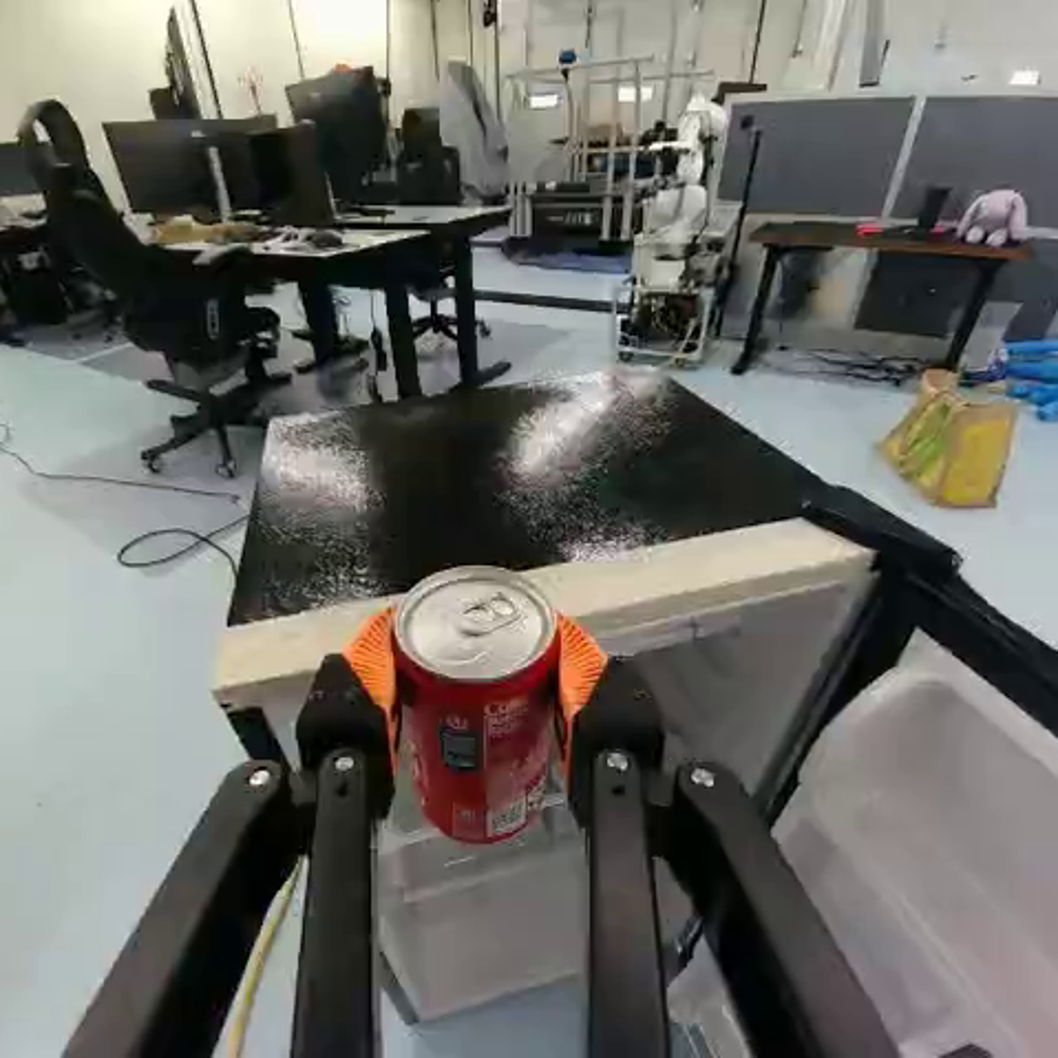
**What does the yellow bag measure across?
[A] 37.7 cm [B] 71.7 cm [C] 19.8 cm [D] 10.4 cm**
A

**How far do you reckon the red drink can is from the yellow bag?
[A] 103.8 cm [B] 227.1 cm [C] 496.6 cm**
B

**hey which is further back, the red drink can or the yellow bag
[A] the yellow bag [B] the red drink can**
A

